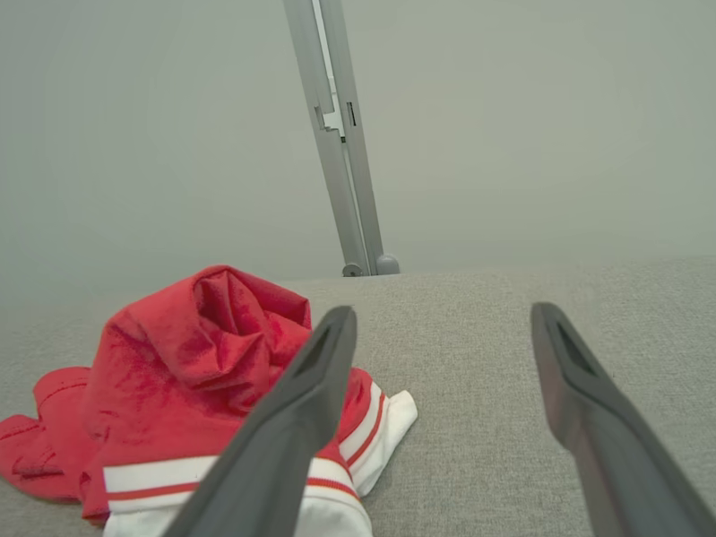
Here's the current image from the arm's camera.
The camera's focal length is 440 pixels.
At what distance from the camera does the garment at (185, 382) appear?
20.8 centimeters.
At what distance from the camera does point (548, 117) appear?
63.0 centimeters.
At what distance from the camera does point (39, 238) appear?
90.0 centimeters.
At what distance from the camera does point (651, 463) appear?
6.0 centimeters.
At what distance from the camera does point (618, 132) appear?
61.6 centimeters.
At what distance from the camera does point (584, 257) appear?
71.8 centimeters.
